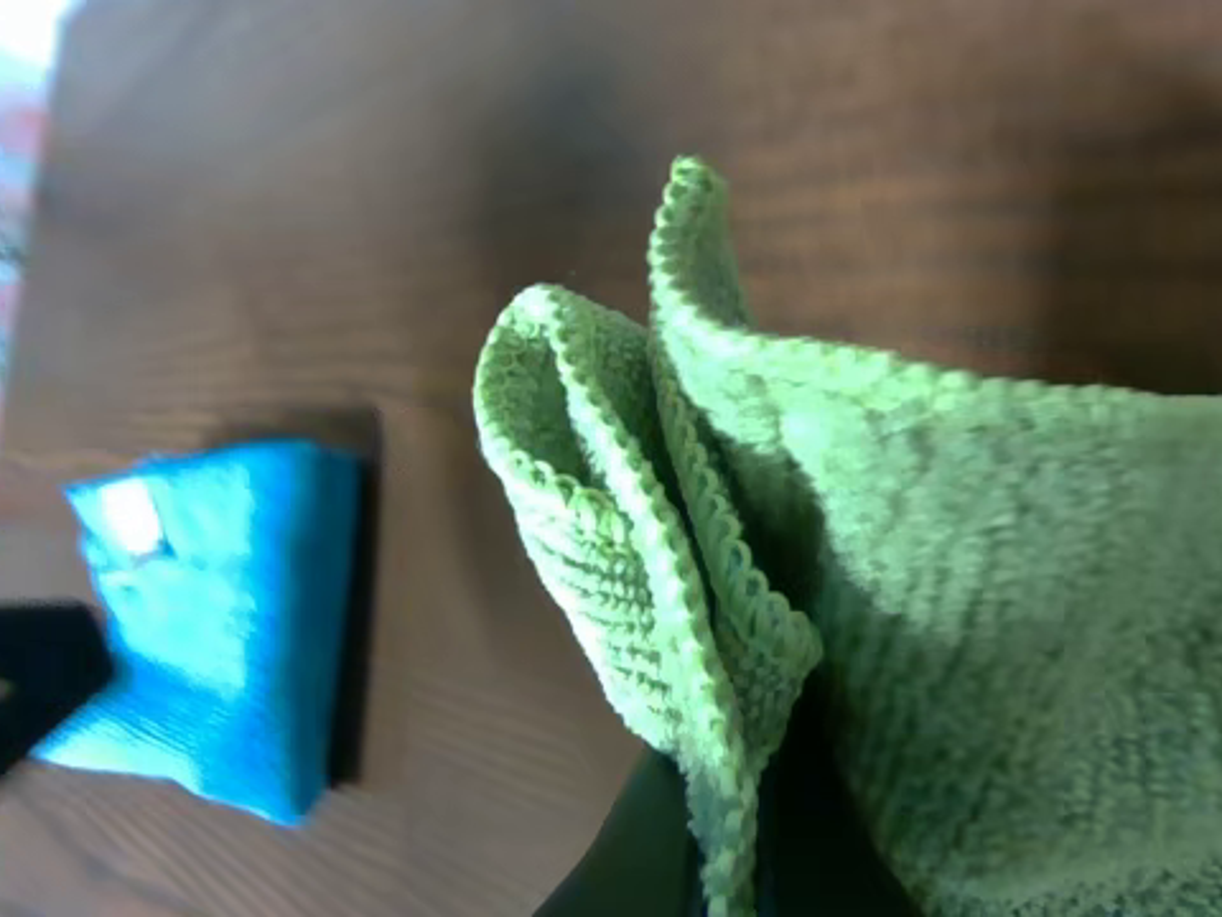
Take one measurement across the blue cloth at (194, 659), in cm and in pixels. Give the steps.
Actual size ~ 10.6 cm
Endpoints: (180, 783), (219, 452)
Size in the image = sqrt((219 - 180)**2 + (783 - 452)**2) = 333 px
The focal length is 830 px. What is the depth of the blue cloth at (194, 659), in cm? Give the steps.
Distance from the camera = focal length * actual size / size in the image = 830 * 10.6 / 333 = 26.4 cm
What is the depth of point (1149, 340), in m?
0.143
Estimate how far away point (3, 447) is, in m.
0.577
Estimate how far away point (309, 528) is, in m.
0.264
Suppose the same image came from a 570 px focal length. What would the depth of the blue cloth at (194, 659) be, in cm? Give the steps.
Distance from the camera = focal length * actual size / size in the image = 570 * 10.6 / 333 = 18.1 cm
